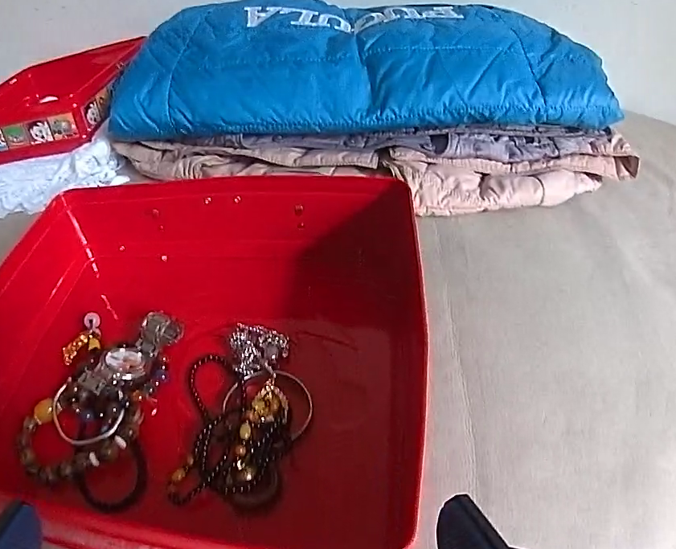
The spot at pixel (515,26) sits 426 millimeters from the camera.
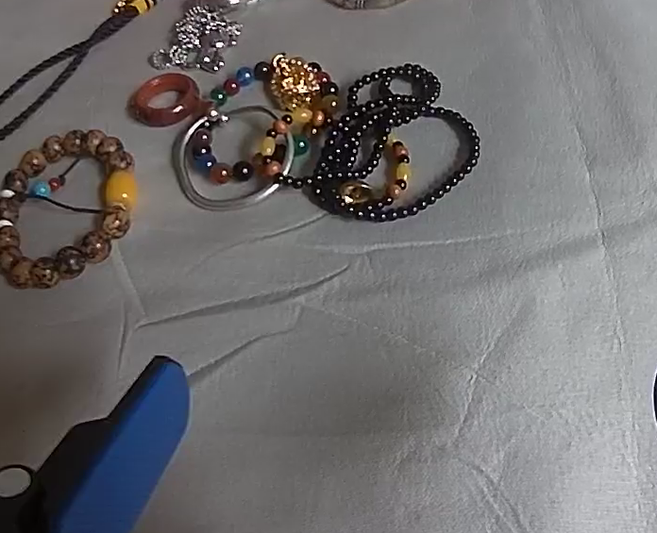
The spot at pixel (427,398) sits 159 millimeters from the camera.
